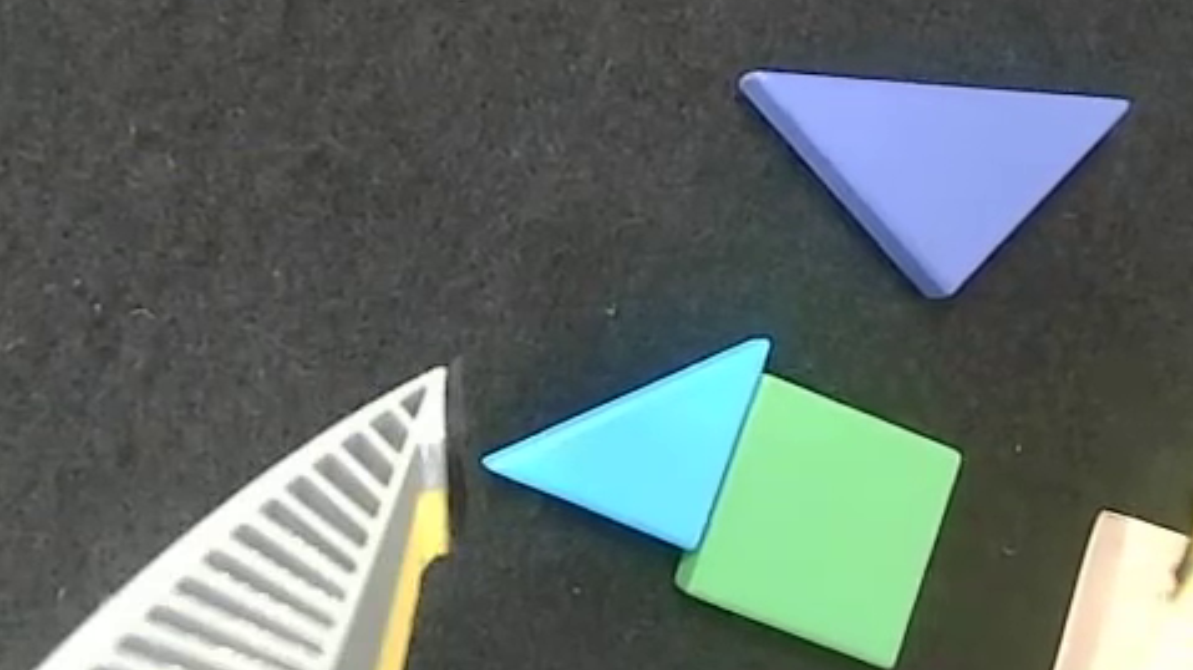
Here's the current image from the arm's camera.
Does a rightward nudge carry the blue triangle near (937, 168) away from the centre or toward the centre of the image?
away from the centre

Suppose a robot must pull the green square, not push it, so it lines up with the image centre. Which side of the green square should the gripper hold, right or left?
left

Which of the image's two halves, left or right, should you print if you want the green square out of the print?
left

